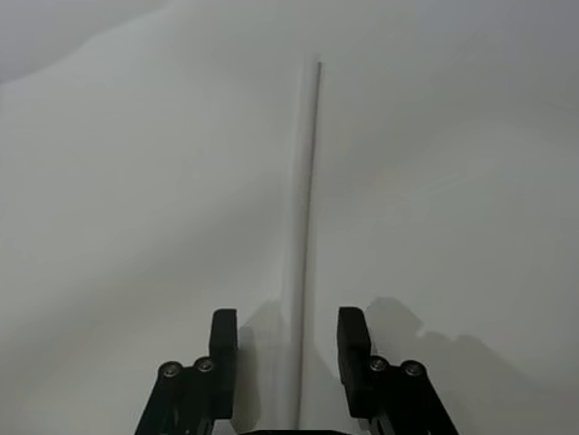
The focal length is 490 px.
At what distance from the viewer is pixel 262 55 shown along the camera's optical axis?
0.27 meters

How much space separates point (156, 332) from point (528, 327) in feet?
0.45

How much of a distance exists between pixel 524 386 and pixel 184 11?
0.26m

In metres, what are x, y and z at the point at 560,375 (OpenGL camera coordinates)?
(0.095, -0.056, -0.178)

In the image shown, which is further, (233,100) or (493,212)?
(233,100)

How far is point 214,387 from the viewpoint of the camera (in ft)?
0.47

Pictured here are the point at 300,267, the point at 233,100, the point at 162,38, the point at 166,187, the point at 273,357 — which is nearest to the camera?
the point at 273,357

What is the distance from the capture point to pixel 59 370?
0.17 meters

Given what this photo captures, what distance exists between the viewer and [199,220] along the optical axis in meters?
0.21

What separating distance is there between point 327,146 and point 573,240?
0.11 m

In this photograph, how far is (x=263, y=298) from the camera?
0.622 ft

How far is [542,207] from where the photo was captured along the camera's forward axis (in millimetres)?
218

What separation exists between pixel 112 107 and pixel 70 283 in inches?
4.00

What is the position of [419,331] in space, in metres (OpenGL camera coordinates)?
(0.047, -0.042, -0.184)

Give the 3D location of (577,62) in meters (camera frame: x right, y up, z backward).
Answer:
(0.151, 0.082, -0.272)

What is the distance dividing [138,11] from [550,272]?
262 mm

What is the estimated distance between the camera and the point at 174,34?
0.928ft

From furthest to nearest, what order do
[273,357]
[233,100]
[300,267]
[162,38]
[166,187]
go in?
[162,38] > [233,100] > [166,187] > [300,267] > [273,357]

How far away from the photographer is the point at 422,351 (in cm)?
18.0

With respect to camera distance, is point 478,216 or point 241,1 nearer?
point 478,216

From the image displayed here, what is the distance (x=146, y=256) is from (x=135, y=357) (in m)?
0.04

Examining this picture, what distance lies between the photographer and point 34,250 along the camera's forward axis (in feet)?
0.65

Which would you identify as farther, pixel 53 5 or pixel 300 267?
pixel 53 5
